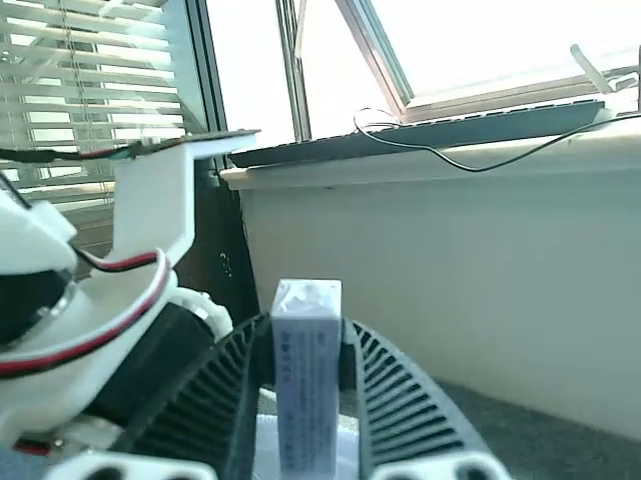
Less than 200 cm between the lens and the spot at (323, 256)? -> yes
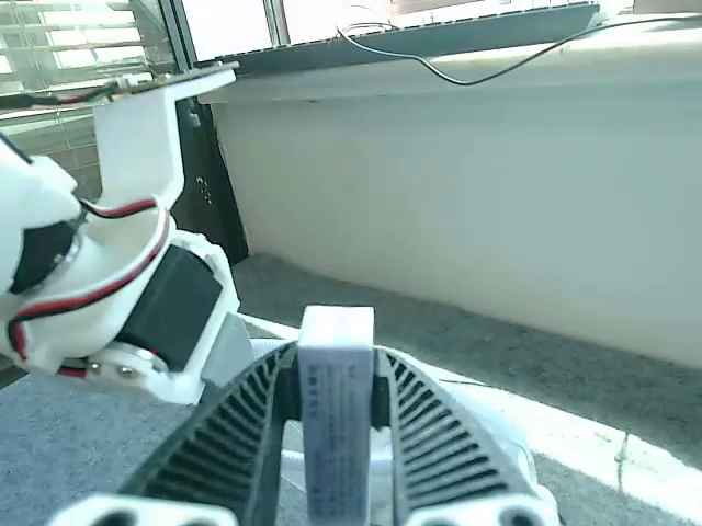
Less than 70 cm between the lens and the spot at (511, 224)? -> yes
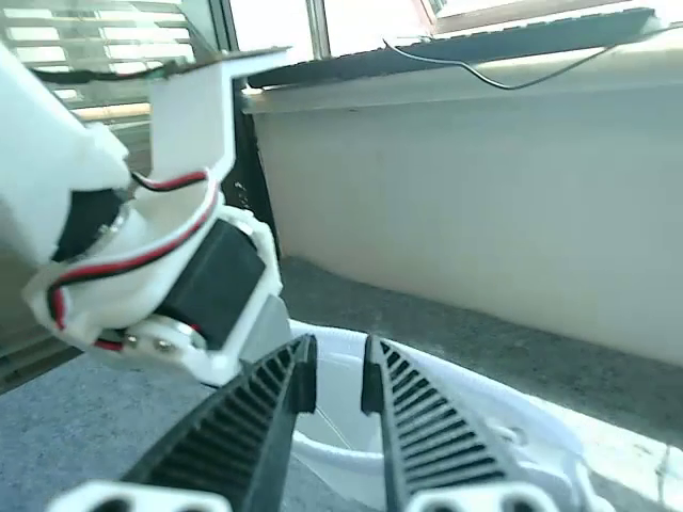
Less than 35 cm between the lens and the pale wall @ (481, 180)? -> no
